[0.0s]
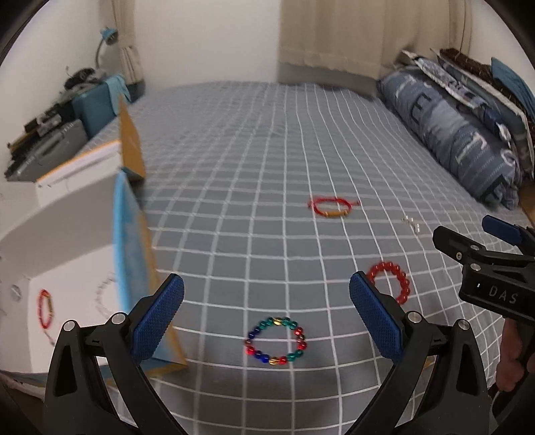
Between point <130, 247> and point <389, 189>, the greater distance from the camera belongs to point <389, 189>.
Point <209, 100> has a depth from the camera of 80.7 centimeters.
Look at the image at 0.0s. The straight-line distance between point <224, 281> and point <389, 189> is 40.0 centimeters.
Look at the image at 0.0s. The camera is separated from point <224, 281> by 25.0 centimeters.
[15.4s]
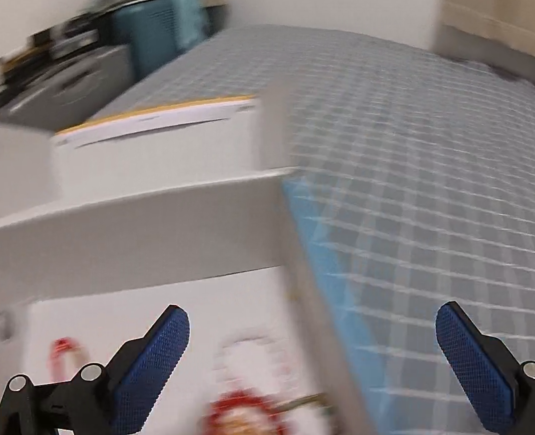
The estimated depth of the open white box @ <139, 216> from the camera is 24.3 centimeters.
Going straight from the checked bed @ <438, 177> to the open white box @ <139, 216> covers 44.4 centimeters.
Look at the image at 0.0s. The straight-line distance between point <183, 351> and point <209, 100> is 94.9 centimeters.
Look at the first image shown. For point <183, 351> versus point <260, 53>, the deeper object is point <260, 53>.
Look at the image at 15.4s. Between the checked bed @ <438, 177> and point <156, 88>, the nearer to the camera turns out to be the checked bed @ <438, 177>.
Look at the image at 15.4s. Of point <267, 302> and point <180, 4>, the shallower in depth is point <267, 302>.
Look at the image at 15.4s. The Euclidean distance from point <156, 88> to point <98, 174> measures 43.8 centimeters.
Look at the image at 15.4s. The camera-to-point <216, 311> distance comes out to 28.7 centimeters.
